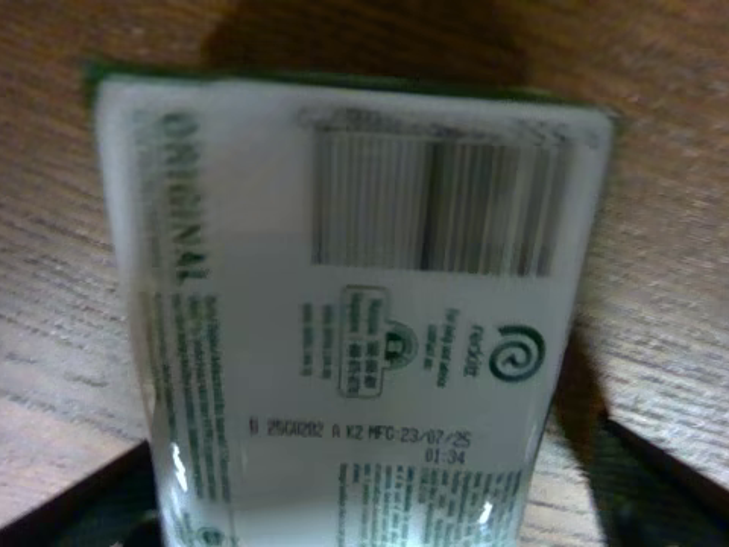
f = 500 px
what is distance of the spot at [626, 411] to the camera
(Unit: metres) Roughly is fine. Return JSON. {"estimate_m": 0.09}
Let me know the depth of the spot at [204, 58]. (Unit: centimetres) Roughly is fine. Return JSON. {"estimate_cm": 7}
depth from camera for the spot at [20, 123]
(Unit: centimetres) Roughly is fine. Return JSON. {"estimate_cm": 8}
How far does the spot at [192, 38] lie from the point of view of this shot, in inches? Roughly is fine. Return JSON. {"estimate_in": 3}
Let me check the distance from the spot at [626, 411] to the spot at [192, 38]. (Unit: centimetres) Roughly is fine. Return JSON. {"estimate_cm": 10}
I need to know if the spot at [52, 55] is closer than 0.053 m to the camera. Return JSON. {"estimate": false}
